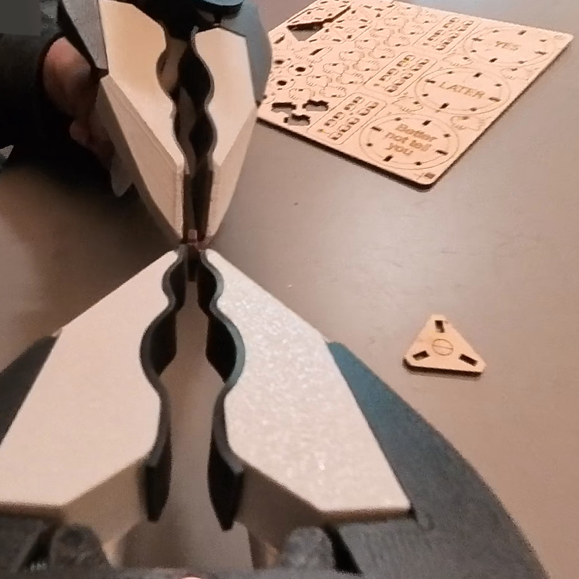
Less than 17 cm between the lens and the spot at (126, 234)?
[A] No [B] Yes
A
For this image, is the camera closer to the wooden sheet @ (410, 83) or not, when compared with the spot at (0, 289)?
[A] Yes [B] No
B
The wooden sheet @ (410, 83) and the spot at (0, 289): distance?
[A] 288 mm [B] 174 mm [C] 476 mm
A
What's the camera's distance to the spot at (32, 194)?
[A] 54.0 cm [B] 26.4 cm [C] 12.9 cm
B
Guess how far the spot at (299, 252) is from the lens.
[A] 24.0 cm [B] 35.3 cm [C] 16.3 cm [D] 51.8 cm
A
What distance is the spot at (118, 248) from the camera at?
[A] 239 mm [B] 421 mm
A
